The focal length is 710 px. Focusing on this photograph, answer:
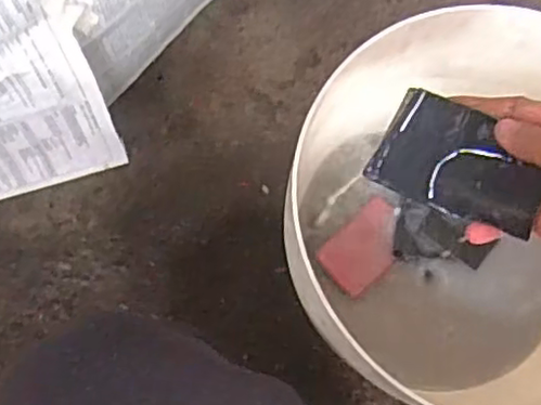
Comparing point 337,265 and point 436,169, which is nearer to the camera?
point 436,169

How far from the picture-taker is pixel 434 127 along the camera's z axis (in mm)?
470

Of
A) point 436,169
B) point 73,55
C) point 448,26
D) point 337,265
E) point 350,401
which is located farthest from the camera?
point 350,401

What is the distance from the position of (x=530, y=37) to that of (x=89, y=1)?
13.90 inches

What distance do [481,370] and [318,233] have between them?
0.198 metres

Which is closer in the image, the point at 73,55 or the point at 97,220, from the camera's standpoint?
the point at 73,55

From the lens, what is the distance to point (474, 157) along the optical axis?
0.466 m

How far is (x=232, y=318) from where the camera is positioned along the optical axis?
0.785m

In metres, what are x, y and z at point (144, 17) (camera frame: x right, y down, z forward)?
(-0.109, -0.161, 0.615)

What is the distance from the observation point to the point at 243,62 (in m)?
0.871

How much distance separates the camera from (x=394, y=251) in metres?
0.710

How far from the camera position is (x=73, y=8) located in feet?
1.691

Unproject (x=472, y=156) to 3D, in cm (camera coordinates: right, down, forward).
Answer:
(13.0, -3.0, 46.6)

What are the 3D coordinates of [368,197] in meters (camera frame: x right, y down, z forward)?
(0.097, -0.005, 0.714)

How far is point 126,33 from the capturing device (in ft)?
2.005

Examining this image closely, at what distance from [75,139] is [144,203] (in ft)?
0.678

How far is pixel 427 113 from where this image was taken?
46.9cm

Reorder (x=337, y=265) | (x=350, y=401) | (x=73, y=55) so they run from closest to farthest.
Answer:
(x=73, y=55)
(x=337, y=265)
(x=350, y=401)

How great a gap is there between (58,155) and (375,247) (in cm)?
31.2

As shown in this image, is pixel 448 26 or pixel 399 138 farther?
pixel 448 26

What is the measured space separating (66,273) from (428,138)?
0.485 metres

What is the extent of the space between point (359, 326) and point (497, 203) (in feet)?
0.845

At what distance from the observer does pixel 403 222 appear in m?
0.718
